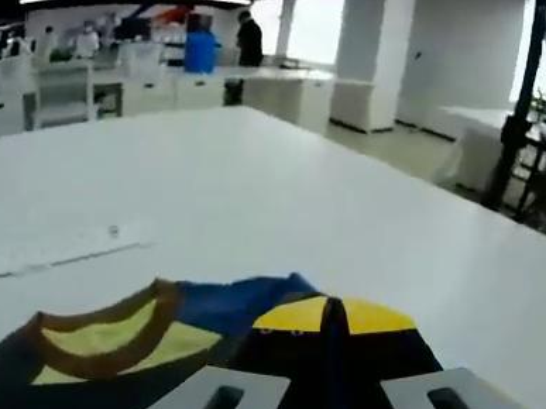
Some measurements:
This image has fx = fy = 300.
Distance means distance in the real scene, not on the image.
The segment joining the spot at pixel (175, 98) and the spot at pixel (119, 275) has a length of 2.08m.
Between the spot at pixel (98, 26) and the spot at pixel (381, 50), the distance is 5.70m.
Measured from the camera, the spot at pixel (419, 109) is 4.39m away.
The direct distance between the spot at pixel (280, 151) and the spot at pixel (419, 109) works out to 4.75m.
